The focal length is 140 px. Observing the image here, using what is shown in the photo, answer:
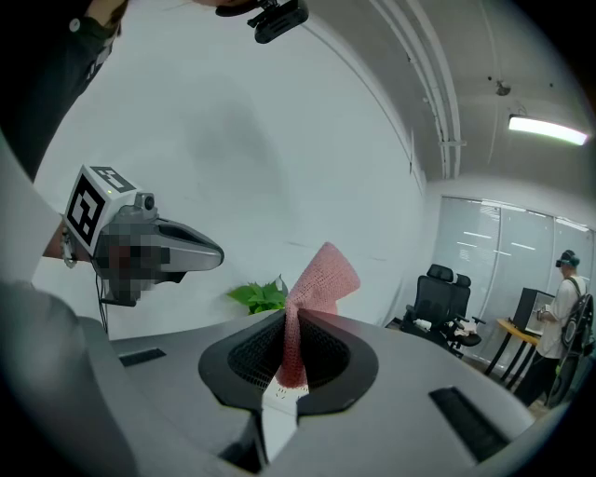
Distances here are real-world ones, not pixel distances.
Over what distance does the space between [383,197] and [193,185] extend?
3.391ft

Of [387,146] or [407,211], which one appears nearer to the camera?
[387,146]

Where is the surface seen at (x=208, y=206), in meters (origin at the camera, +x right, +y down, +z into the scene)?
(-0.227, -0.083, 0.318)

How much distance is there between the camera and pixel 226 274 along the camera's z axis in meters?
0.37

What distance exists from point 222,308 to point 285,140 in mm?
561

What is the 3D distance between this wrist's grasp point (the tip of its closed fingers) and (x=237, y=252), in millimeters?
321

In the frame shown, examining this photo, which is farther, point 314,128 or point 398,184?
point 398,184

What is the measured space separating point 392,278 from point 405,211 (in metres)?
0.73

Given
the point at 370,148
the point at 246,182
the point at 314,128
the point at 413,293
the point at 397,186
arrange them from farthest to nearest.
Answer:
the point at 413,293, the point at 397,186, the point at 370,148, the point at 314,128, the point at 246,182

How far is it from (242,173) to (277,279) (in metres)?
0.35

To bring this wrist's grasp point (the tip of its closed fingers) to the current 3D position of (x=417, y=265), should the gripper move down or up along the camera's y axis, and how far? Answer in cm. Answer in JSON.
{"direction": "down", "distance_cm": 39.3}

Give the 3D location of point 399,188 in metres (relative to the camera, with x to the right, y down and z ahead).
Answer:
(0.888, -0.441, 1.041)

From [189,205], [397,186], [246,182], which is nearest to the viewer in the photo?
[189,205]

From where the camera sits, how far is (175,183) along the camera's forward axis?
0.857 feet

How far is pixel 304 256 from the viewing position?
536 millimetres

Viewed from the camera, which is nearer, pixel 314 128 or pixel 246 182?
pixel 246 182

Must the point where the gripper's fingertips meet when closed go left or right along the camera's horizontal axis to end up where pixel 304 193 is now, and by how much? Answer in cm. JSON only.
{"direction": "right", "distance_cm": 3.3}

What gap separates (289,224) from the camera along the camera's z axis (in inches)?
18.49

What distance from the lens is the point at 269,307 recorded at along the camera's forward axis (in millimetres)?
352

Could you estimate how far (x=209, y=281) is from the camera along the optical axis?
0.34 metres

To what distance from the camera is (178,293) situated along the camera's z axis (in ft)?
0.95

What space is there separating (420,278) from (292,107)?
206.1cm

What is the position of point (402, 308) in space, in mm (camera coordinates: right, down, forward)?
(1857, 1235, 2001)

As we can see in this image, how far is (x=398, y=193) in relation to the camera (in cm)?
103.7

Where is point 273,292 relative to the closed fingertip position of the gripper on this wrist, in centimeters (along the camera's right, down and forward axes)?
(-6.8, 11.1, 31.0)

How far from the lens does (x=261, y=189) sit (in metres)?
0.39

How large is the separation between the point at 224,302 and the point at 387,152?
1283 mm
